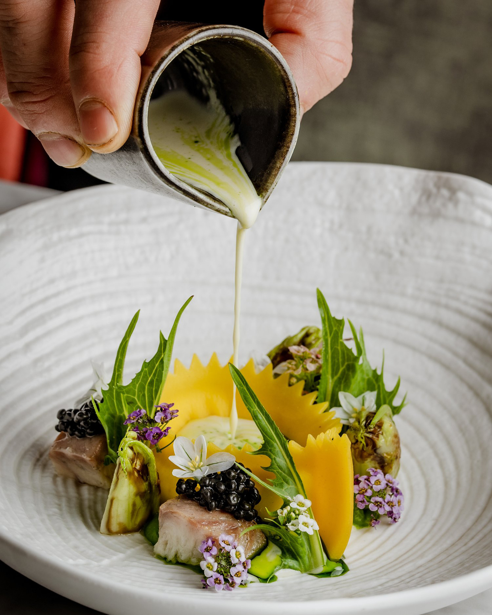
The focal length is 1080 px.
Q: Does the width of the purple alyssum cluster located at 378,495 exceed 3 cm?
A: No
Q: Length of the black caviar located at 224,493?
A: 2.9 cm
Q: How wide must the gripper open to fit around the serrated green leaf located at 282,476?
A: 1.4 cm
